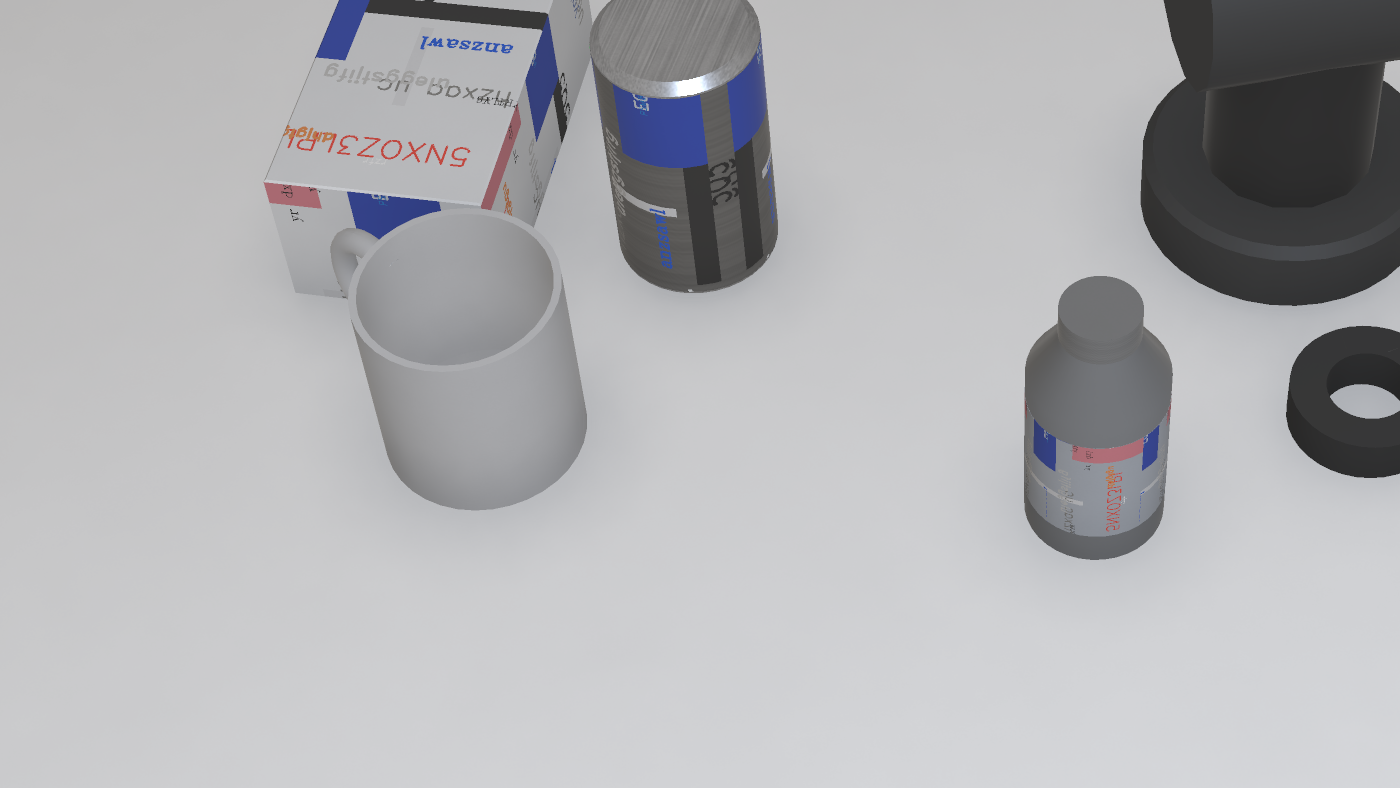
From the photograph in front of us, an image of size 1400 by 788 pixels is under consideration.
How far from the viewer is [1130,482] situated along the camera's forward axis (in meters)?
1.080

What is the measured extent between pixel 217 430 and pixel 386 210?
0.368 feet

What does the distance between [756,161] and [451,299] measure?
0.132 metres

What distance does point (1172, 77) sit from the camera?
1268 mm

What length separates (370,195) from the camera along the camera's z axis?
1170 mm

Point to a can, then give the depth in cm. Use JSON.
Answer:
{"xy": [686, 139], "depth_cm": 113.8}

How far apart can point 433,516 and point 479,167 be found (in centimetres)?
14.0

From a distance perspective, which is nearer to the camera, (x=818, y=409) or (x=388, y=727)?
(x=388, y=727)

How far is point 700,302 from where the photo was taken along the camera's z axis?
1.210 metres

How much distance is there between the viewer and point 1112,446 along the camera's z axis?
106.0 cm

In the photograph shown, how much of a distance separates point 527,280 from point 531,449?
68mm

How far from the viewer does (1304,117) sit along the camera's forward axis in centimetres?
113.0

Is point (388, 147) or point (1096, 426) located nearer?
point (1096, 426)

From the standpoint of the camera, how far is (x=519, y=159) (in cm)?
120.7

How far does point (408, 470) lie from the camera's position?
115.0 cm

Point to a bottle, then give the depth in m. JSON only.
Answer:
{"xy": [1096, 424], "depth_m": 1.052}

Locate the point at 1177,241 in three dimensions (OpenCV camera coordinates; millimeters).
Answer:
(191, -61, 1184)

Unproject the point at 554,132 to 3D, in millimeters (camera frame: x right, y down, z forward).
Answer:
(-62, -111, 1257)
